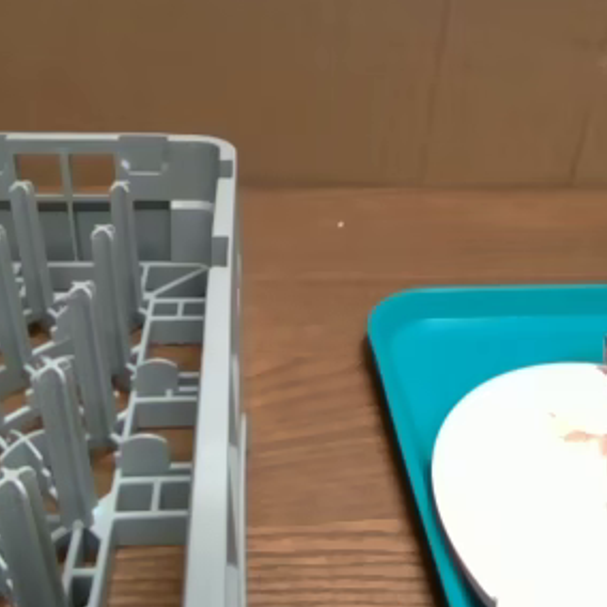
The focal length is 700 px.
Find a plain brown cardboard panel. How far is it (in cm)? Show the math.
Pixel: (467, 24)
Endpoints: (447, 26), (603, 50)
Size in the image = √((603 − 447)² + (50 − 26)²) = 158 px
Real size ≈ 13.8 cm
Depth = focal length × real size / size in the image = 700 × 13.8 / 158 = 61.1 cm
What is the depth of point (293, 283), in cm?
47.4
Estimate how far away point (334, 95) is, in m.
0.591
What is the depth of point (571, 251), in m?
0.523
